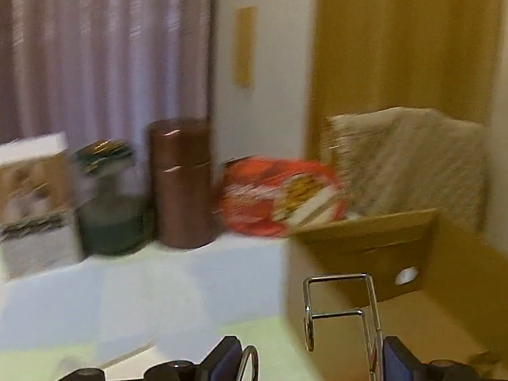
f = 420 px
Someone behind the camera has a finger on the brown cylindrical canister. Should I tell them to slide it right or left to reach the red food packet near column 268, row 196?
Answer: right
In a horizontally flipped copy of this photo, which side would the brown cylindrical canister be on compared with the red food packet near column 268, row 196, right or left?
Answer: right
